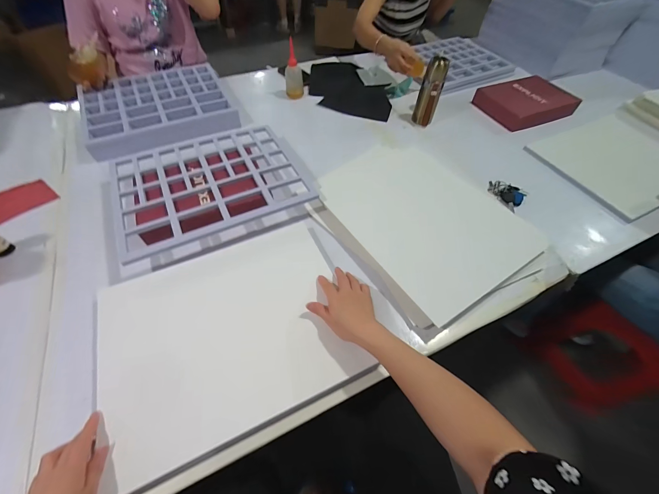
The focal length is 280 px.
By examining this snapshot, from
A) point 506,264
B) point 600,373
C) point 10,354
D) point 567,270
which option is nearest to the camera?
point 10,354

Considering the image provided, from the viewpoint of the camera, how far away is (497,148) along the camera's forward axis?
931mm

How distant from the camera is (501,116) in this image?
39.94 inches

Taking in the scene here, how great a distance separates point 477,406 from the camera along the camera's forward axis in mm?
339

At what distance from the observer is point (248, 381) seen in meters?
0.469

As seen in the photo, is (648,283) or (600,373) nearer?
(648,283)

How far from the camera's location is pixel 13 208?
0.708 meters

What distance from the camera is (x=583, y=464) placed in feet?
3.622

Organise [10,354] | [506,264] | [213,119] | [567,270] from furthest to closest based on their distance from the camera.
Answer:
[213,119] → [506,264] → [567,270] → [10,354]

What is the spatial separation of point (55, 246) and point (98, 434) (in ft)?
1.574

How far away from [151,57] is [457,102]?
1.199 meters

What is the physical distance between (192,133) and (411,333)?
85.1cm

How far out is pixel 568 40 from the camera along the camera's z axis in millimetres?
1124

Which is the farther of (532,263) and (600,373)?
(600,373)

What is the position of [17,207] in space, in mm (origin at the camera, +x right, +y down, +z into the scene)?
(-781, -99, 711)

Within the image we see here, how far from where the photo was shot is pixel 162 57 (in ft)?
3.678

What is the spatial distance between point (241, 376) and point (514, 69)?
1583 millimetres

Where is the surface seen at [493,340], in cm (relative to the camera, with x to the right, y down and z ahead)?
(74.4, 42.6, 129.1)

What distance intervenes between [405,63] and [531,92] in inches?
19.03

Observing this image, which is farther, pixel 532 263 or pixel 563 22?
pixel 563 22

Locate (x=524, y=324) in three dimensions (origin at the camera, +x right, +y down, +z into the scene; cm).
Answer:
(83.2, 33.0, 121.1)

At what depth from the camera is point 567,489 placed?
0.824ft

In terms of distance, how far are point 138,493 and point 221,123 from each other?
90.4 cm
